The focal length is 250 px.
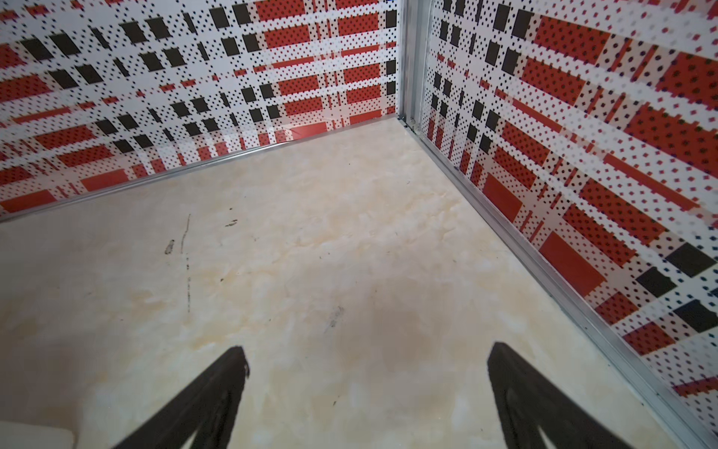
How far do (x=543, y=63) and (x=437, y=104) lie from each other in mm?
198

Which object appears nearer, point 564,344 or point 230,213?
point 564,344

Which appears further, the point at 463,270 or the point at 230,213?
the point at 230,213

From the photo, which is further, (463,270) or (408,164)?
(408,164)

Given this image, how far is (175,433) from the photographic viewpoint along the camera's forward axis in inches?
2.54

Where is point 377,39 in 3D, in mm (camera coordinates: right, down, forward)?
(28, -290, 431)

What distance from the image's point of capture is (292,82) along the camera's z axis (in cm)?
43.6

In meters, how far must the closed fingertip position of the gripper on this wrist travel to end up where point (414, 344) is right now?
0.15

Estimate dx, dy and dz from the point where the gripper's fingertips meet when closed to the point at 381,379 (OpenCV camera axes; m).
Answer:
(0.016, 0.075, 0.118)

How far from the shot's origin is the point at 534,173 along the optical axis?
0.30 metres

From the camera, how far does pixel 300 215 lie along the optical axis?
339 millimetres

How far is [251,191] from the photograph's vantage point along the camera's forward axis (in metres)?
0.38

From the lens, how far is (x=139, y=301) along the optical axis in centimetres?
27.4

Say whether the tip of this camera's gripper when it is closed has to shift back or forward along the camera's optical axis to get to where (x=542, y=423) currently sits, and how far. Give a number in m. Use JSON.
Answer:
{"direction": "back", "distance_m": 0.023}

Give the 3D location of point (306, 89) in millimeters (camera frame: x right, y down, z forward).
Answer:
(-98, -219, 450)

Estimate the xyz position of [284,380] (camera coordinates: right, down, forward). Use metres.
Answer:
(-0.067, 0.128, 0.216)

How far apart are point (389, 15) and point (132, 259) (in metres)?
0.50

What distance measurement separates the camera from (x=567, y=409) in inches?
2.63

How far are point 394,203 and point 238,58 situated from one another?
0.32 meters

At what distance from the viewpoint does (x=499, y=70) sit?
0.991 feet

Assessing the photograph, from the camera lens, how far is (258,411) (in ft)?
0.67

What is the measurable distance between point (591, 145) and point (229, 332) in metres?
0.38

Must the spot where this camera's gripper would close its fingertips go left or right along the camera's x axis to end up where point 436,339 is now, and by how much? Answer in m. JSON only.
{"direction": "right", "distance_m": 0.068}

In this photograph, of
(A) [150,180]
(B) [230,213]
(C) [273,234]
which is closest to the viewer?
(C) [273,234]

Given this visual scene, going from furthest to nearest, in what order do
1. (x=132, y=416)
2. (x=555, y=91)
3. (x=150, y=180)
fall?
(x=150, y=180), (x=555, y=91), (x=132, y=416)

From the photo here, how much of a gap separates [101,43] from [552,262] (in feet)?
2.08

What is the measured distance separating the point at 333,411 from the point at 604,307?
287 millimetres
